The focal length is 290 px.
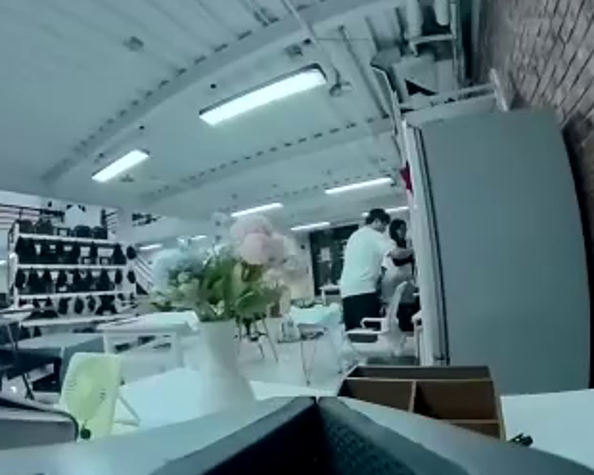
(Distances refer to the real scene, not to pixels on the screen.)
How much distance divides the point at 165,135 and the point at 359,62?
2.51m

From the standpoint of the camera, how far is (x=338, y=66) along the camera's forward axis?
255.0 centimetres

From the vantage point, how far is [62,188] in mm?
4139

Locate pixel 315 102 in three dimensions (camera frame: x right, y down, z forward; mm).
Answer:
(192, -1534, 3158)

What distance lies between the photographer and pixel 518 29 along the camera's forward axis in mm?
952

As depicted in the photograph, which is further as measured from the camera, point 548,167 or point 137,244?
point 137,244

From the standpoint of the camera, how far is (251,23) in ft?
6.64

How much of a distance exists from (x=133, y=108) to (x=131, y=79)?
0.46 metres

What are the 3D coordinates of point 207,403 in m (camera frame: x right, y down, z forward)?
(-0.131, 0.236, 0.375)

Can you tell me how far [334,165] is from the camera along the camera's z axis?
434.5 cm

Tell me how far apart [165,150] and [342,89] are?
2764 mm

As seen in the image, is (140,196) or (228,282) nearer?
(228,282)

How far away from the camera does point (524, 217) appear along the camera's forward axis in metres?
0.78

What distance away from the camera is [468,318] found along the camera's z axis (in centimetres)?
83.2

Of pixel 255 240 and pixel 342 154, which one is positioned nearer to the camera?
pixel 255 240

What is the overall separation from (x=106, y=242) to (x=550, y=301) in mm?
5634

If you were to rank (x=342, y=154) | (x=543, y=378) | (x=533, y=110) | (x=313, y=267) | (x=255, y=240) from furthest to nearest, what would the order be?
(x=313, y=267)
(x=342, y=154)
(x=533, y=110)
(x=543, y=378)
(x=255, y=240)

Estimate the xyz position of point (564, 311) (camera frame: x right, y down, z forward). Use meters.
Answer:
(0.839, 0.222, 0.689)

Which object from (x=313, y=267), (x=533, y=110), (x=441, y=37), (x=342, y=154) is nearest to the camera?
(x=533, y=110)

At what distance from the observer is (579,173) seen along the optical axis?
0.75m

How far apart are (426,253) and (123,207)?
509.4cm

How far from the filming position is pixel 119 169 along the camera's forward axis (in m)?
3.56

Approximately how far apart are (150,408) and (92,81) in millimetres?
3065
